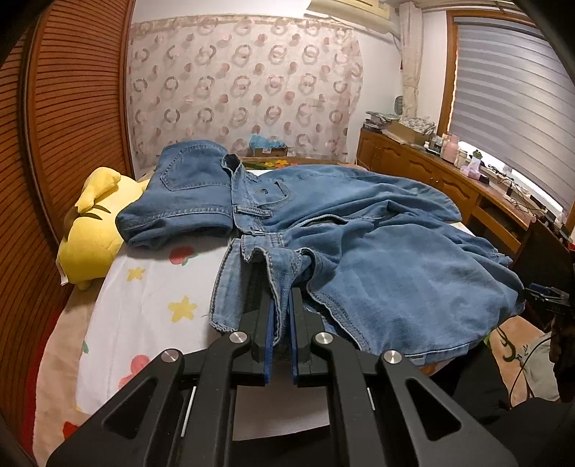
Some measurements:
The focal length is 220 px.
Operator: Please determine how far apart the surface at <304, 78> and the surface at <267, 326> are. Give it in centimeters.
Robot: 214.3 centimeters
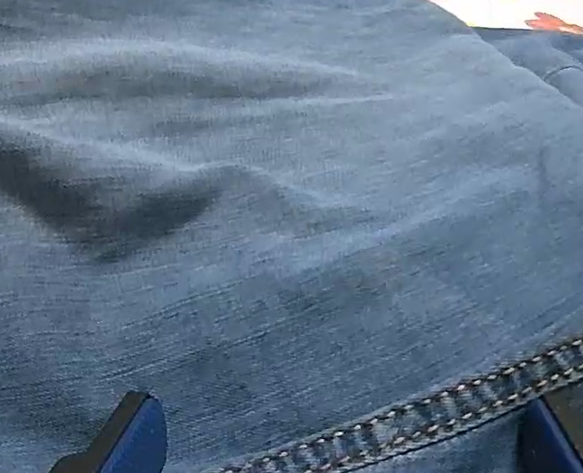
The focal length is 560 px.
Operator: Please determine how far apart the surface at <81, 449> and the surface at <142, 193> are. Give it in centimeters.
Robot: 6.2 centimeters
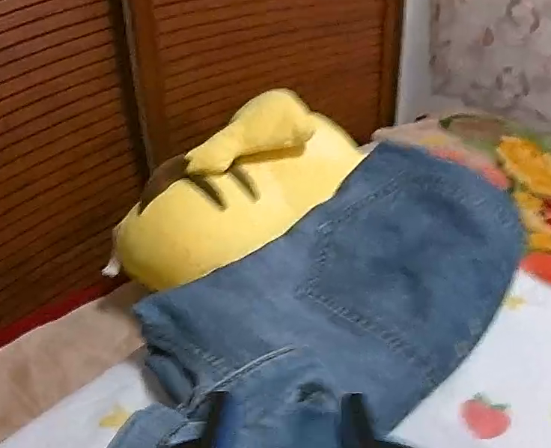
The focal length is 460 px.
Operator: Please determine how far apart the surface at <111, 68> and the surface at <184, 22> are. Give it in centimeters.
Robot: 13.7 centimeters
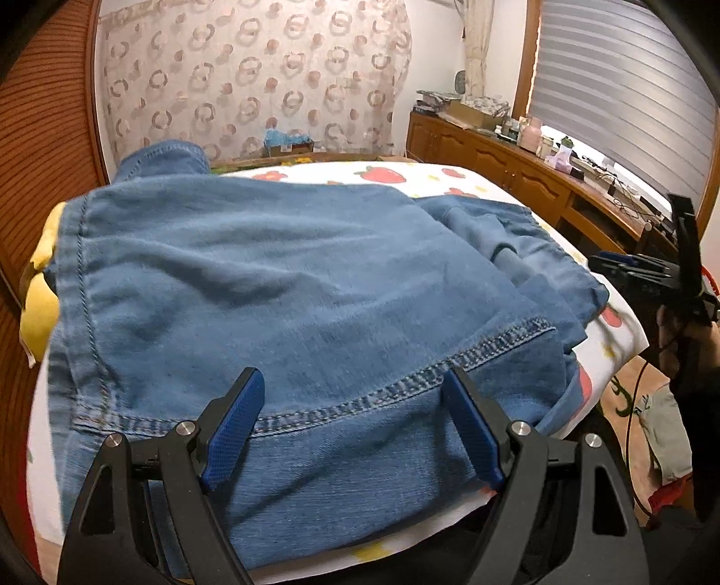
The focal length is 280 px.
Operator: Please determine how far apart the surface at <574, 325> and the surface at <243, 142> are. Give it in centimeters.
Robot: 201.9 centimeters
